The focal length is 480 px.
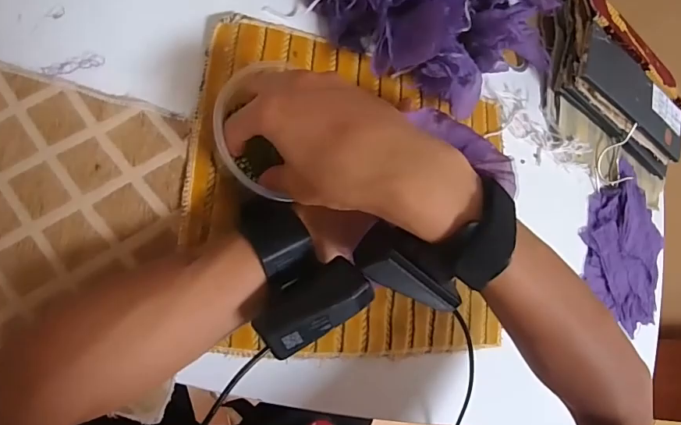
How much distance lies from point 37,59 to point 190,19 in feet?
0.407

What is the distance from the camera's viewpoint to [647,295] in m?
0.575

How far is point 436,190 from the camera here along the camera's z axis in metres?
0.231

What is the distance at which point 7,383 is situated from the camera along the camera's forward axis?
20.9cm

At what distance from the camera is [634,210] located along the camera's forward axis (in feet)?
1.841

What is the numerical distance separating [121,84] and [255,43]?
11.2 centimetres

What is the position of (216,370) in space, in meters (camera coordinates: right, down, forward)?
(-0.086, 0.113, 0.318)

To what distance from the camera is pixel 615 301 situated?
0.532 m

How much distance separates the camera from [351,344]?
1.184 ft

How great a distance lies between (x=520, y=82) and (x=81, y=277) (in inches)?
18.77

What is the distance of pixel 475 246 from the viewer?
0.228 m

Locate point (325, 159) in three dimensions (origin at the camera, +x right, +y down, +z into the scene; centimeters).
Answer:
(-0.8, -2.7, 24.1)

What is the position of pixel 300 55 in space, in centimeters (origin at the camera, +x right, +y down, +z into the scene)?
(-3.2, -12.8, 37.5)

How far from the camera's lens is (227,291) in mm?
278

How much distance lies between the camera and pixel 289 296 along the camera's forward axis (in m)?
0.281
